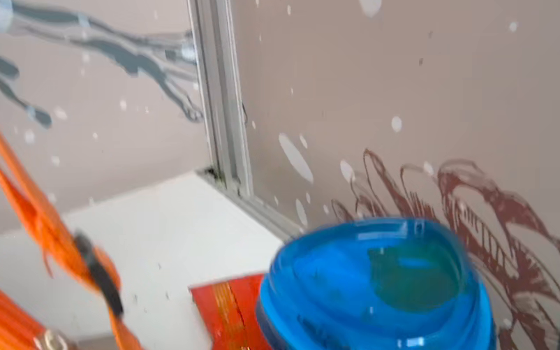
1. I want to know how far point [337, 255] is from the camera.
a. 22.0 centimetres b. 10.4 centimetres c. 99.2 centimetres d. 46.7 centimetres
a. 22.0 centimetres
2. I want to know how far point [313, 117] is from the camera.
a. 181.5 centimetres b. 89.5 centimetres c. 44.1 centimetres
c. 44.1 centimetres
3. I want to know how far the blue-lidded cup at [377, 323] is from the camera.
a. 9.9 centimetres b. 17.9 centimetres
b. 17.9 centimetres
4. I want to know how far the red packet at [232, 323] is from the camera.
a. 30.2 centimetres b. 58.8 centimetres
a. 30.2 centimetres
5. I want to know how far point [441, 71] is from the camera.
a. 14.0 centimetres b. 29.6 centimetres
b. 29.6 centimetres
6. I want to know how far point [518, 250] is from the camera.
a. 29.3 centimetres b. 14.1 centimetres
a. 29.3 centimetres
